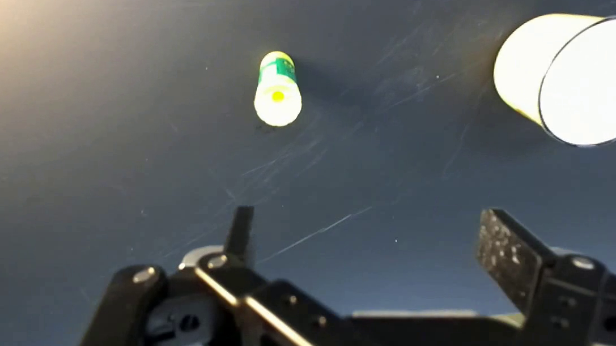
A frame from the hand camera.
### Tell me if the surface at [536, 213] is beyond 30 cm from the camera.
yes

### Estimate the distance that separates the surface at [288, 99] and the surface at [489, 107]. Report lengths in centimeters.
Roughly 23.0 cm in a straight line.

### Tell me how far into the scene the surface at [288, 99] sits, measured from the camera. Report lengths in centimeters.
27.5 cm, roughly.

### Where along the depth axis is the surface at [100, 191], counting from the camera? Report lengths in centimeters.
Estimated at 41.9 cm.

### i need the depth for the surface at [98, 84]
Report lengths in centimeters.
Close to 37.3 cm.

### camera to the surface at [489, 107] distance pls
Report lengths in centimeters.
Looks like 40.7 cm.

### Which is at less depth: the surface at [510, 206] or the surface at [444, 92]?
Pretty sure it's the surface at [444, 92].

